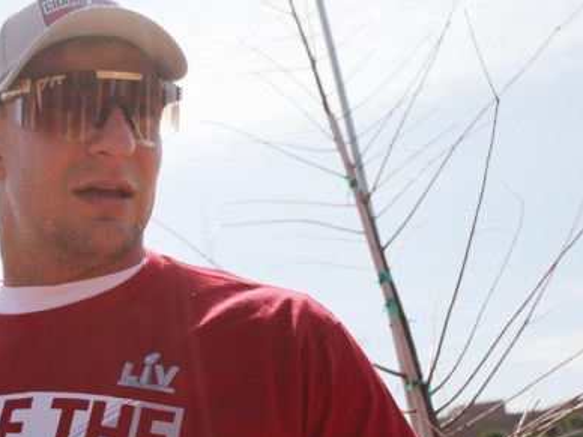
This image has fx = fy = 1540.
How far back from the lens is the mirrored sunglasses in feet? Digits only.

4.2

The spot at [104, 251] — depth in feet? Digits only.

4.2

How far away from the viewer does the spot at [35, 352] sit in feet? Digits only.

4.1

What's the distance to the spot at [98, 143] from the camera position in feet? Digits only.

4.2

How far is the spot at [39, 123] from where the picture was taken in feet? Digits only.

4.2

